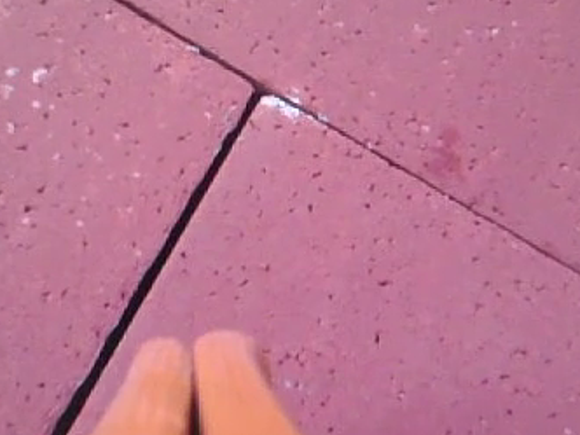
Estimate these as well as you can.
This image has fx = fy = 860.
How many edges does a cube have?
Twelve edges
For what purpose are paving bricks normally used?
Surfacing paths, patios and driveways
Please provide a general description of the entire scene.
The photo shows a close view of a flat, reddish-pink surface with a pitted texture, divided into sections by dark gaps that meet in a T shape. A few whitish marks are visible on the surface, including one beside the junction. Two orange gripper fingertips extend into view from the bottom edge.
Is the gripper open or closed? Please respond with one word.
Closed
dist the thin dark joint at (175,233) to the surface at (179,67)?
4.4 centimeters
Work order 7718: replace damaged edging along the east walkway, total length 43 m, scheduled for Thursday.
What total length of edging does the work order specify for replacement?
43 m
